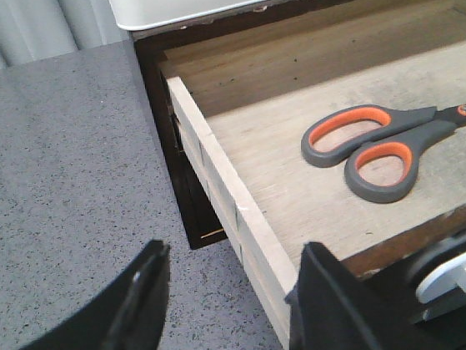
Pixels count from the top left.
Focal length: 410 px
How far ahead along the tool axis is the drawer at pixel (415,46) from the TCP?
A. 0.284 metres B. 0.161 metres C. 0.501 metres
A

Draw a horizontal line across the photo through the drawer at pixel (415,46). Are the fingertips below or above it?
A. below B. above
A

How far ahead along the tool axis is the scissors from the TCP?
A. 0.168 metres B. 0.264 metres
A

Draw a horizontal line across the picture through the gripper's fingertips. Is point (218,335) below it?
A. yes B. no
A

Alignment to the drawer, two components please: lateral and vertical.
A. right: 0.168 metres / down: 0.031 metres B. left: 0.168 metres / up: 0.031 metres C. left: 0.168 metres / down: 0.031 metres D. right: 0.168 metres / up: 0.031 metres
D

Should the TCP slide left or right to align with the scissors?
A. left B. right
B

